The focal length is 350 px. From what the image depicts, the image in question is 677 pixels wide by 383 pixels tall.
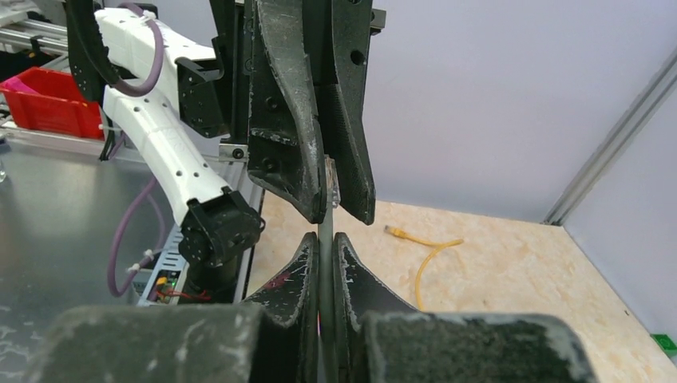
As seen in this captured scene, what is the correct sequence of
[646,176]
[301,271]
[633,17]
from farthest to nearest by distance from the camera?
[646,176]
[633,17]
[301,271]

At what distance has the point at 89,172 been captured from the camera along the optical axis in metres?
0.610

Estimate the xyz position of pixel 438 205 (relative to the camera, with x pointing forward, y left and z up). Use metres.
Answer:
(0.844, -0.244, -0.028)

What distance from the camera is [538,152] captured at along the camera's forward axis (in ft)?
2.510

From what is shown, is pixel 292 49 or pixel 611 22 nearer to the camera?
pixel 292 49

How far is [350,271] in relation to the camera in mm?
100

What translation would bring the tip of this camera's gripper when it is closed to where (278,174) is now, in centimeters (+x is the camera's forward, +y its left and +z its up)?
(1.0, 2.4, 2.9)

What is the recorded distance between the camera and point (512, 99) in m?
0.684

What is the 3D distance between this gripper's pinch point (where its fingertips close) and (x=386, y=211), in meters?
0.583

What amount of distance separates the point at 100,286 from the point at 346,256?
473 millimetres

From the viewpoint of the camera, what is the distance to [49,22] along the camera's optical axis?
102.7cm

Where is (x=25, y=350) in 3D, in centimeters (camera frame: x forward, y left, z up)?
(37.2, 34.1, -17.1)

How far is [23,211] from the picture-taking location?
513mm

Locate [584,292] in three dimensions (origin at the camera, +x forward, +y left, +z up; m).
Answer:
(0.660, -0.476, -0.190)

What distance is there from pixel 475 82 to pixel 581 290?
1.483 ft

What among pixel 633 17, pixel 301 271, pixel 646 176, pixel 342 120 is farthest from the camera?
pixel 646 176

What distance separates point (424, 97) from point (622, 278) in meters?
0.552

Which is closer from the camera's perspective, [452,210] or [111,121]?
[111,121]

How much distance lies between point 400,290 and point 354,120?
0.472 meters

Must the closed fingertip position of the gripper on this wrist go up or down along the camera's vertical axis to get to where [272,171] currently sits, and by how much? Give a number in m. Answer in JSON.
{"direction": "up", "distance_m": 0.031}

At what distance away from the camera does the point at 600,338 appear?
57.7 cm

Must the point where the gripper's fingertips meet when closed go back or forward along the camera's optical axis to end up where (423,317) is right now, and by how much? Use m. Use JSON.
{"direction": "back", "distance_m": 0.115}

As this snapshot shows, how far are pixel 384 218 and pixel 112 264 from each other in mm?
468

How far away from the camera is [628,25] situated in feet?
1.993

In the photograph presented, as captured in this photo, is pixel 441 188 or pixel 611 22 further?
pixel 441 188

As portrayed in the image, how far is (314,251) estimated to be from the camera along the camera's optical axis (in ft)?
0.389

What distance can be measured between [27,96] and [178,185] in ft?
1.557
